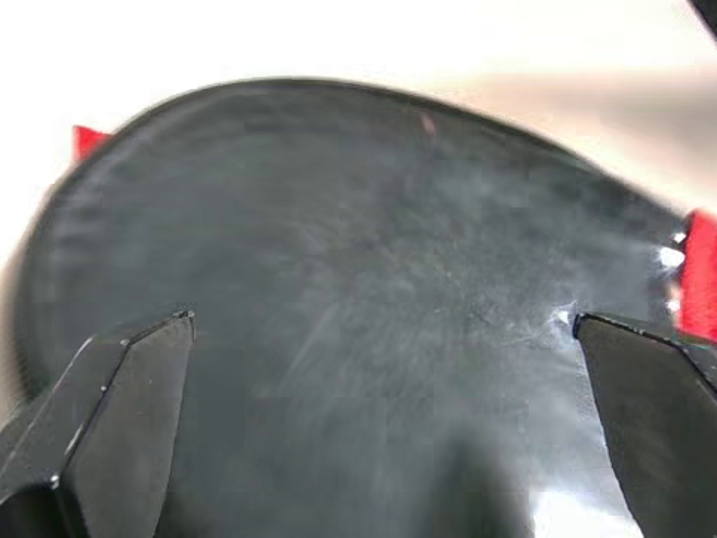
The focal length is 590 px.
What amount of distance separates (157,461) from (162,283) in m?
0.062

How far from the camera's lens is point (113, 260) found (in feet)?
0.443

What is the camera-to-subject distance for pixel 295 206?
0.545 feet

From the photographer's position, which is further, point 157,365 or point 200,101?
point 200,101

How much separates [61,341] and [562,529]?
0.111m

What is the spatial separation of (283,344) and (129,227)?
0.162ft

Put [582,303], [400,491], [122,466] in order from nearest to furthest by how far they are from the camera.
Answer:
[122,466] → [400,491] → [582,303]

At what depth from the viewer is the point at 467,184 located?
0.200 meters

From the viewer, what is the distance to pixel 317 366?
131 millimetres

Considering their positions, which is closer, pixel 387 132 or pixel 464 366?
pixel 464 366

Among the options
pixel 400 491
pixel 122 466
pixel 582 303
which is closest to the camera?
pixel 122 466

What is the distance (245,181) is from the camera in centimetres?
16.7

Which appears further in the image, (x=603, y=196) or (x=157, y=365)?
(x=603, y=196)

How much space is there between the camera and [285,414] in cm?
12.1

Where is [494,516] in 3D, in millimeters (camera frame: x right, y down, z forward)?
(28, 51, 118)

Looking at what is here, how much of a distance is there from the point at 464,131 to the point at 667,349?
0.504 ft

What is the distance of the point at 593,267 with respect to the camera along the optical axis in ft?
0.622

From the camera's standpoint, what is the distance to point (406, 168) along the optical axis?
197mm

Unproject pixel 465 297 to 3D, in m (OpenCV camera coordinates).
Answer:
(0.030, 0.008, 0.162)

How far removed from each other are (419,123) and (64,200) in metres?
0.125

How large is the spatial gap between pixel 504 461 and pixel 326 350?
0.046 metres

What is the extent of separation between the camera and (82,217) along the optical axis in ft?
0.459

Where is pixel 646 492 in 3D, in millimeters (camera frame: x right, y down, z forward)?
(40, 31, 81)
